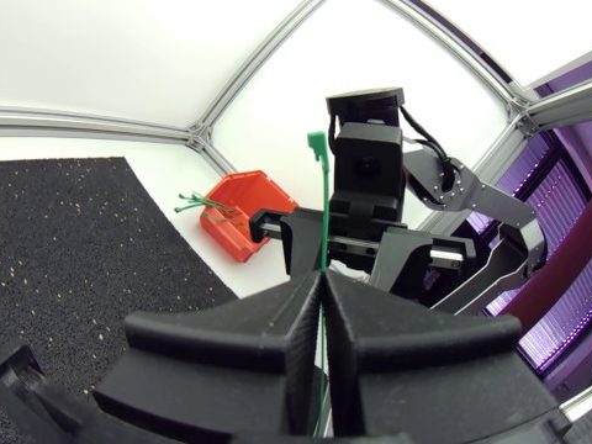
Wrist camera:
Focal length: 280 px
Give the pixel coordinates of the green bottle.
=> not in the image
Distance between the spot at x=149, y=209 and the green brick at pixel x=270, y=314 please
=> not in the image
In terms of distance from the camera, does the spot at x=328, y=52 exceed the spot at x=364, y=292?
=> yes
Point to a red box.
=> x=241, y=216
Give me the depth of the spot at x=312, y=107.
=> approx. 75.5 centimeters
